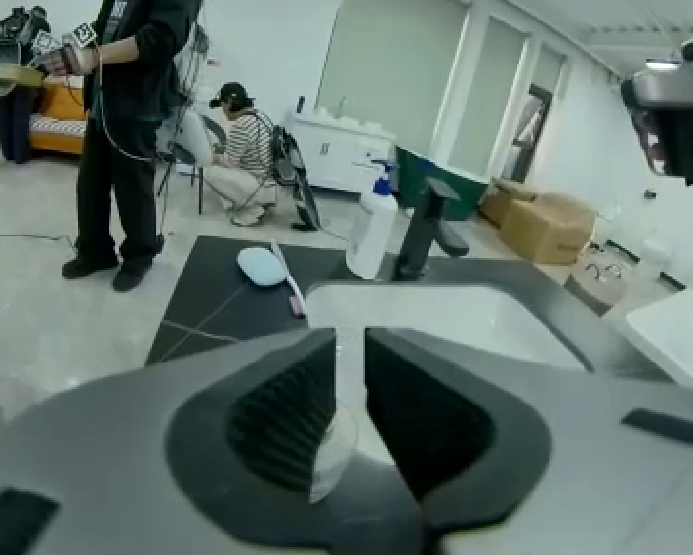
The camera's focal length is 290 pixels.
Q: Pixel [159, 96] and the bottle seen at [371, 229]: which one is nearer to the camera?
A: The bottle seen at [371, 229], I think.
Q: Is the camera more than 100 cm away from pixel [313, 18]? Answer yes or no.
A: Yes.
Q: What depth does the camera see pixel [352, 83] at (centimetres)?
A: 256.6 cm or so.
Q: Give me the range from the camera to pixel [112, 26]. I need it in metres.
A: Roughly 0.590 m.
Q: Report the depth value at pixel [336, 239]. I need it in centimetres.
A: Estimated at 216.0 cm.
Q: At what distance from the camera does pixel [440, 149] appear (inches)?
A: It's 123.4 in away.
